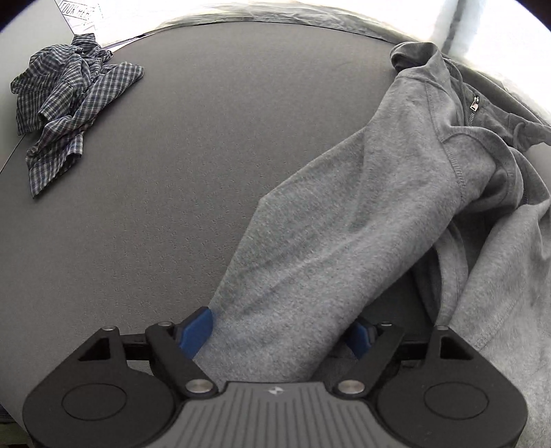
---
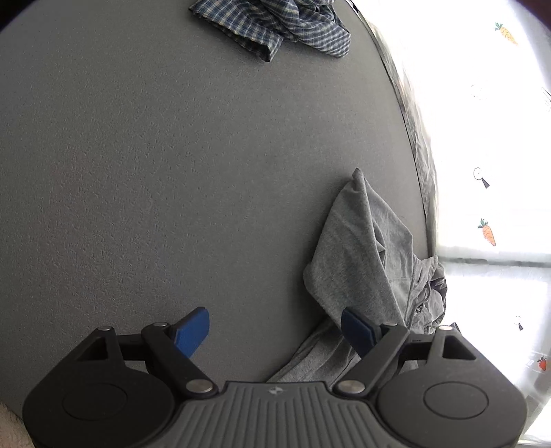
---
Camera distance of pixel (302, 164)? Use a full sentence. In camera coordinates, pixel (302, 164) has a depth of 244 millimetres.
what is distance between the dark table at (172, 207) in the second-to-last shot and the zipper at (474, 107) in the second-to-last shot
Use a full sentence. Taking depth into account, the dark table at (172, 207) in the second-to-last shot and the zipper at (474, 107) in the second-to-last shot are 370 millimetres apart.
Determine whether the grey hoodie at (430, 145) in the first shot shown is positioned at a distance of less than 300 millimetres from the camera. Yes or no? yes
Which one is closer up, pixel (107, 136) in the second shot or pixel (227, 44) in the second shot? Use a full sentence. Of pixel (107, 136) in the second shot and pixel (227, 44) in the second shot, the lower depth value goes to pixel (107, 136) in the second shot.
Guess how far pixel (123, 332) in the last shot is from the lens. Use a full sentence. From the look of it, pixel (123, 332) in the last shot is 136 millimetres from the camera.
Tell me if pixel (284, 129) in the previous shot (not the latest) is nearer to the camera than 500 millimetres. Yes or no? yes
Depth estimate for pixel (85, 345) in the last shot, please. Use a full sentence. In camera coordinates, pixel (85, 345) in the last shot has a depth of 72 millimetres.
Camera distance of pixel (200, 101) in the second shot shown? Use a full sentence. Seen from the camera, pixel (200, 101) in the second shot shown lies at a depth of 166 millimetres.
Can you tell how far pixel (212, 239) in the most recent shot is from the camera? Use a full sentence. From the lens, pixel (212, 239) in the most recent shot is about 181 millimetres away.
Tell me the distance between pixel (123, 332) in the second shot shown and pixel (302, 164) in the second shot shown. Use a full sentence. The segment joining pixel (123, 332) in the second shot shown and pixel (302, 164) in the second shot shown has a length of 214 millimetres.
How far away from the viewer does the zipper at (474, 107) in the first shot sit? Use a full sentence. Measured from the camera, the zipper at (474, 107) in the first shot is 215 millimetres away.
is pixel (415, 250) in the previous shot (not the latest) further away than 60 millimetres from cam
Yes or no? yes
